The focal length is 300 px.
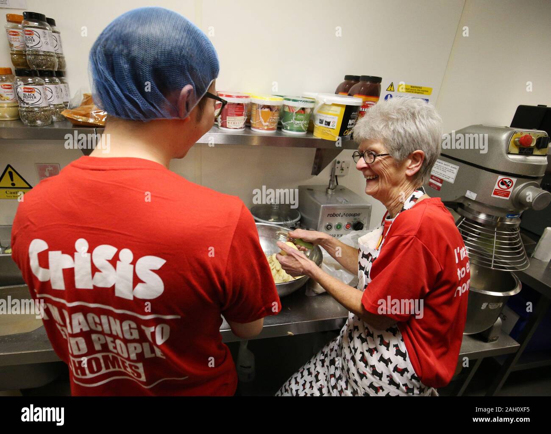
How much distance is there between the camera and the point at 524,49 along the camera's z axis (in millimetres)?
1796

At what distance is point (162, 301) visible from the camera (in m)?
0.56

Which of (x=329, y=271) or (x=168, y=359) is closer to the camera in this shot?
(x=168, y=359)

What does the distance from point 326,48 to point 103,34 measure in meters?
1.22

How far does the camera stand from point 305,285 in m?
1.32

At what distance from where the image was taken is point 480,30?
168cm

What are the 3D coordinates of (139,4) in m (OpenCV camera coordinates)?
(-0.55, -0.87, 1.23)

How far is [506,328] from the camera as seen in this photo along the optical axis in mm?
1652

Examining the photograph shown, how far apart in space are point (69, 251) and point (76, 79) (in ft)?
3.57

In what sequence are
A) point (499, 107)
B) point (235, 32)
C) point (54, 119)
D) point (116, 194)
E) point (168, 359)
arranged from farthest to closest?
point (499, 107)
point (235, 32)
point (54, 119)
point (168, 359)
point (116, 194)

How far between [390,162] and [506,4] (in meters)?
1.53

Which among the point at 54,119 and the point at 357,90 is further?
the point at 357,90

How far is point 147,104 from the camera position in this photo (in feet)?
1.80

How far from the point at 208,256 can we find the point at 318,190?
124cm

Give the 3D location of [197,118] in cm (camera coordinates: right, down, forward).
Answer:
(-17, -21, 64)

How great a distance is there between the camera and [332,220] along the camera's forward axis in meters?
1.56

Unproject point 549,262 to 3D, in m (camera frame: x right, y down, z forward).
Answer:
(1.52, 0.26, 1.67)

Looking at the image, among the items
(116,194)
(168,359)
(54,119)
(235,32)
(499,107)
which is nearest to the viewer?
(116,194)

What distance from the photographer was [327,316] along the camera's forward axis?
1.18 m

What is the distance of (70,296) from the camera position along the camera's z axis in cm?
57

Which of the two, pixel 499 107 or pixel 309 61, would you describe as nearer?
pixel 309 61

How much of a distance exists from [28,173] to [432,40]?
6.97 ft

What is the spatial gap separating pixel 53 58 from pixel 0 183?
637 millimetres
